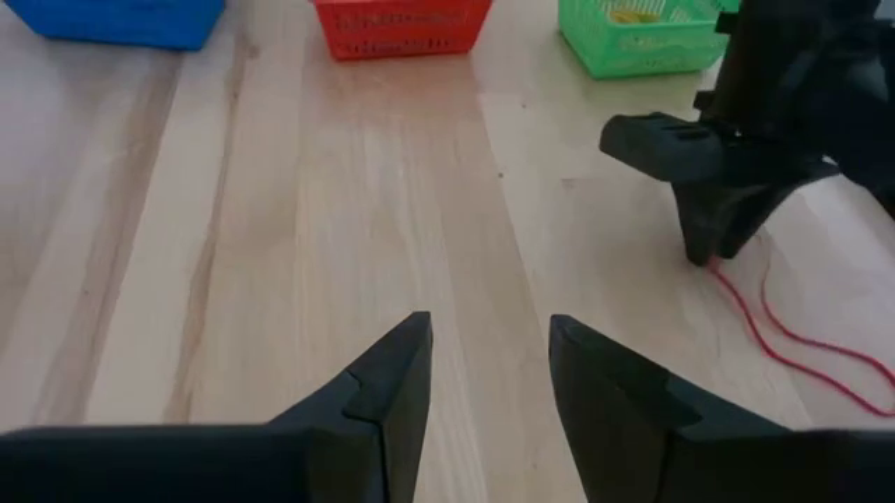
The hand-frame displacement from the fingertips to the green basket at pixel (676, 44) is 182 millimeters right, 88 millimeters up and 324 millimeters forward.
The separation between the fingertips and the blue basket at pixel (157, 23) measures 390 millimeters.
The red basket at pixel (374, 28) has a depth from the camera of 362 millimeters.
Aligning the claw with the red basket at pixel (374, 28) in the gripper's own frame takes 71 millimeters left and 97 millimeters up.
